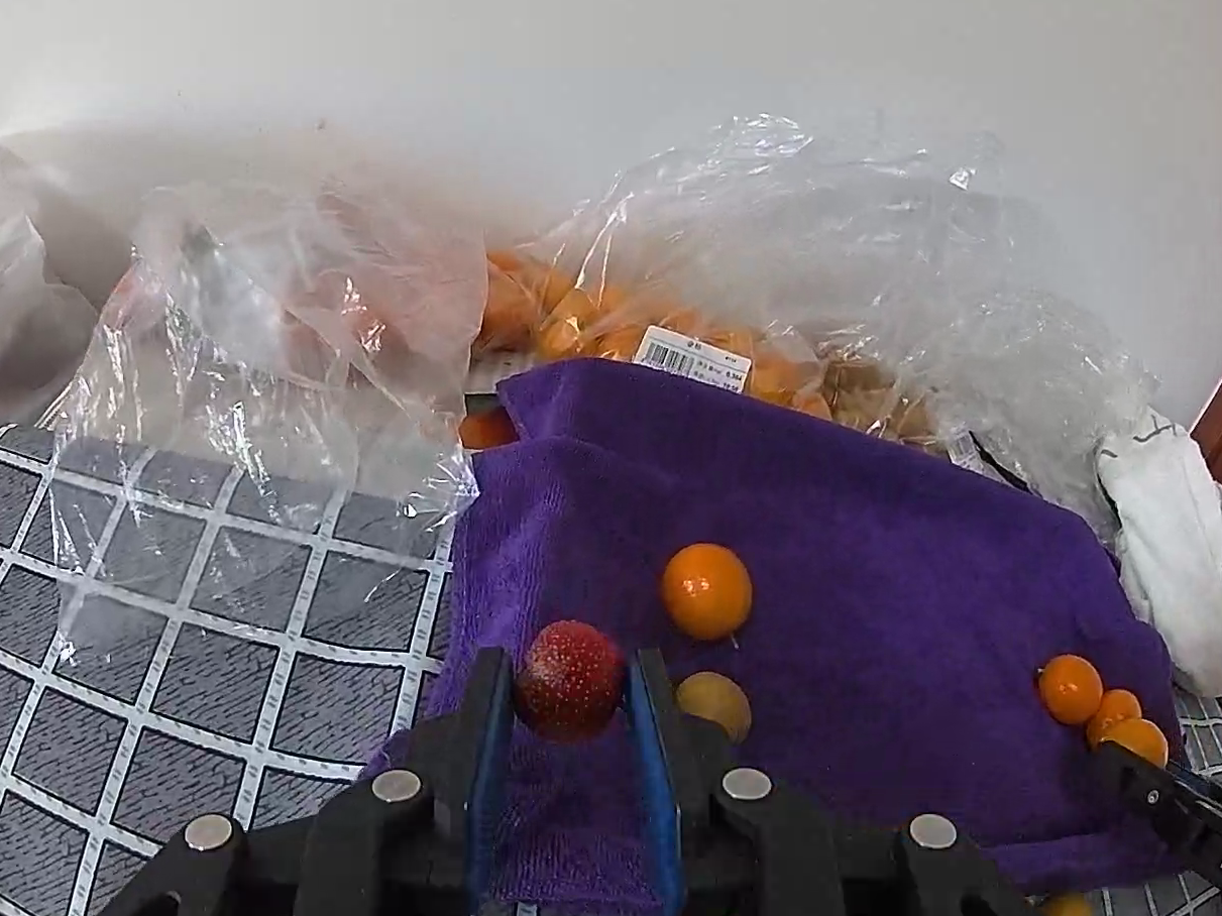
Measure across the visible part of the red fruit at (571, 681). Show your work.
Physical size ≈ 2.3 cm
Edges: (548, 738), (593, 628)
Apparent size = √((593 − 548)² + (738 − 628)²) = 119 px
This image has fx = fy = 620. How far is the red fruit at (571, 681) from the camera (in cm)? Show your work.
Depth = focal length × physical size ÷ apparent size = 620 × 2.3 ÷ 119 = 12.0 cm
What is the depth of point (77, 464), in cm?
18.6
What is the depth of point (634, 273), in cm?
31.5
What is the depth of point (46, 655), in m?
0.151
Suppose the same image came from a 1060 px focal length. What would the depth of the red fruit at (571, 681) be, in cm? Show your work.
Depth = focal length × physical size ÷ apparent size = 1060 × 2.3 ÷ 119 = 20.5 cm
